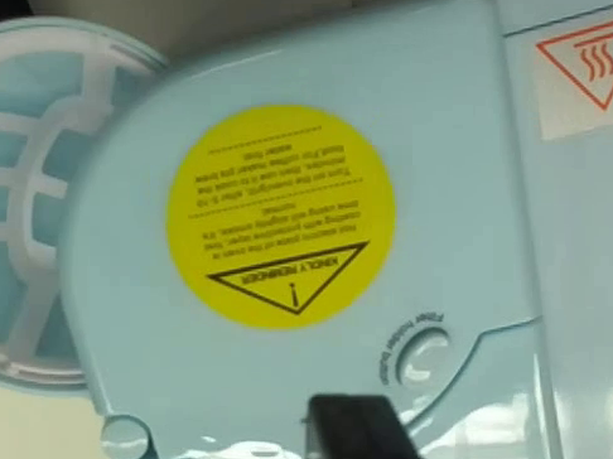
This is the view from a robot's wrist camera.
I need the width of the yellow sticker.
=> Close to 7 centimetres.
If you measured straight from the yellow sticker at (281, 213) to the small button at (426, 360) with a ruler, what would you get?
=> Approximately 6 centimetres.
